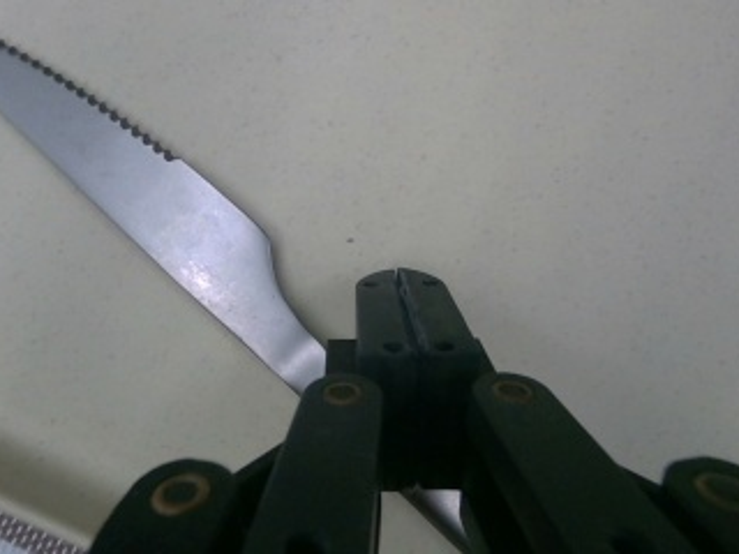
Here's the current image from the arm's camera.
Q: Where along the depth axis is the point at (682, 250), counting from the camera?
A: Approximately 11.9 centimeters.
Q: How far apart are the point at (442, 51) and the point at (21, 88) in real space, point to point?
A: Approximately 10.0 centimeters.
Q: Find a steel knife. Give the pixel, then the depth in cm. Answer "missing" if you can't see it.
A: (160, 213), 11.6 centimeters
